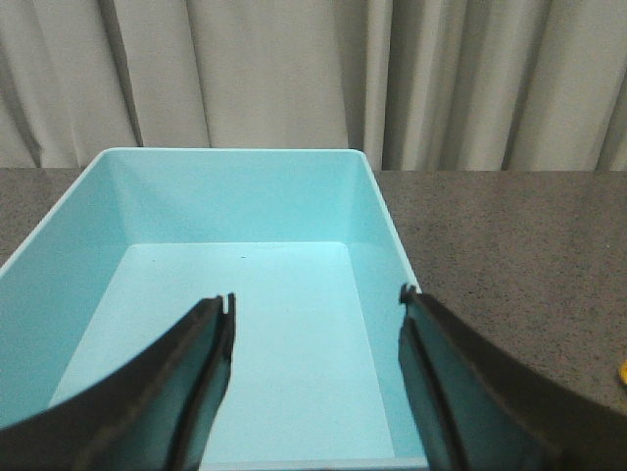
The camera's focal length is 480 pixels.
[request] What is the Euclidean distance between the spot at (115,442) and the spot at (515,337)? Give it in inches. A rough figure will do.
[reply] Roughly 15in.
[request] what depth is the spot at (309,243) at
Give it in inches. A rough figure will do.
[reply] 19in from the camera.
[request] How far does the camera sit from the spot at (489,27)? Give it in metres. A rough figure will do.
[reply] Roughly 0.60m from the viewpoint.
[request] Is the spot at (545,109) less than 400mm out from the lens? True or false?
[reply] false
